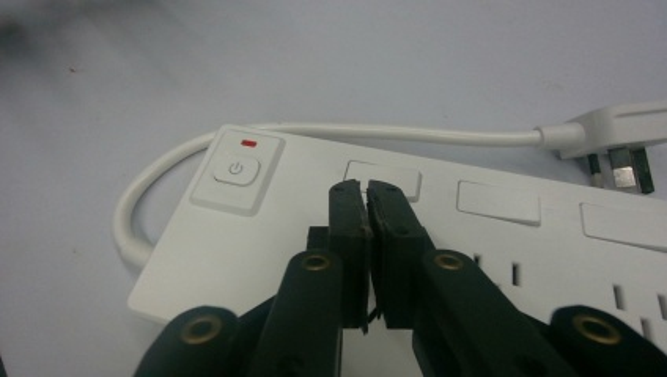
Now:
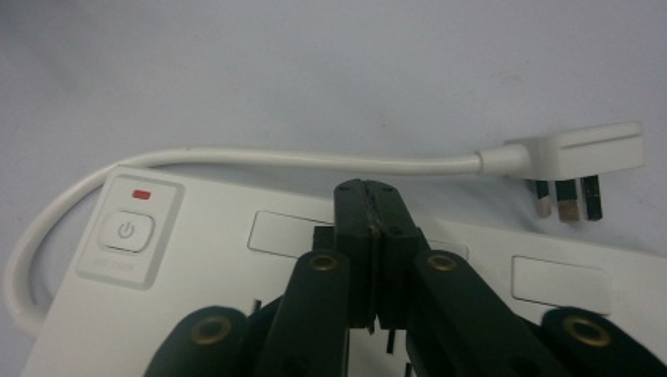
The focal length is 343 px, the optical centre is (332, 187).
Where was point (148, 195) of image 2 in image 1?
[255, 144]
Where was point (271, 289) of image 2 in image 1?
hidden
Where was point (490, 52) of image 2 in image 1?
[534, 67]
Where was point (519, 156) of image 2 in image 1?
[576, 130]
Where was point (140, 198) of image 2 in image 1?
[248, 146]
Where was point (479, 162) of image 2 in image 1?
[539, 135]
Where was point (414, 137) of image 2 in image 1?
[473, 127]
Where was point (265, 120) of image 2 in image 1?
[341, 109]
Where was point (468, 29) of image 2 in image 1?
[513, 50]
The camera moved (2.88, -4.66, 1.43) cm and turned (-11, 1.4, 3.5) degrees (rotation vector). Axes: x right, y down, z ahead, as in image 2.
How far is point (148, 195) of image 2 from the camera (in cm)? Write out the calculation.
In image 1: (255, 144)
Lens distortion: small
Corrected for the turn = (255, 144) rotated by (11, -1.4, -3.5) degrees = (238, 80)
Disparity in y = 80 - 195 = -115 px
Pixels from centre = 80 - 187 = -107 px
Depth = (focal length * move down - pixels from centre * move ahead) / disparity = (343 * (-4.66) - (-107) * 1.43) / (-115) = (-1598.38 - (-153.01)) / (-115) = -1445.37 / (-115) = 12.6 cm
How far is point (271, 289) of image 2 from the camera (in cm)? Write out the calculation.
In image 1: hidden, so can't triangulate
Depth: about 11.3 cm
